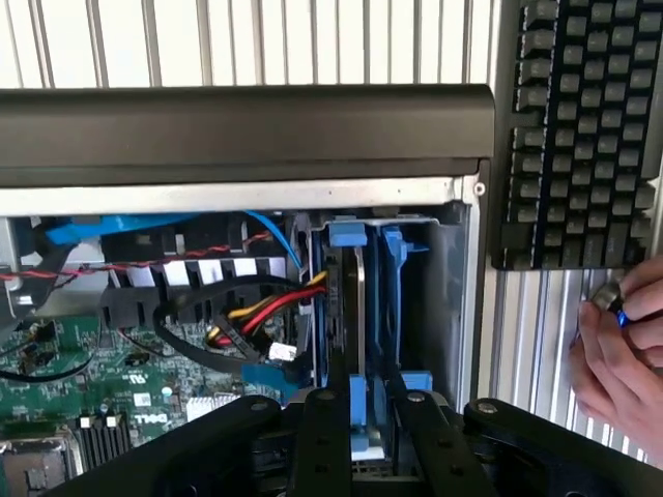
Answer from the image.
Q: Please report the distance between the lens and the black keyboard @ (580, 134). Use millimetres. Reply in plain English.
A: The distance from the camera to the black keyboard @ (580, 134) is 310 mm.
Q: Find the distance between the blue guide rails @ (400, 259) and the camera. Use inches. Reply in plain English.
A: Relative to the camera, the blue guide rails @ (400, 259) sits at a depth of 8 in.
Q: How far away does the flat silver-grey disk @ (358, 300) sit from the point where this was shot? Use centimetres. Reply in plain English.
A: The flat silver-grey disk @ (358, 300) has a depth from the camera of 20 cm.
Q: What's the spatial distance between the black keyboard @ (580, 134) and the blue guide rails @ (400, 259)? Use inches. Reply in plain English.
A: A string stretched from the black keyboard @ (580, 134) to the blue guide rails @ (400, 259) would measure 8 in.
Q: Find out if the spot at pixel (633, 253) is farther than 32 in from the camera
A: no
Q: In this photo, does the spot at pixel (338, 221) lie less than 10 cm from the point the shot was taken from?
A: no
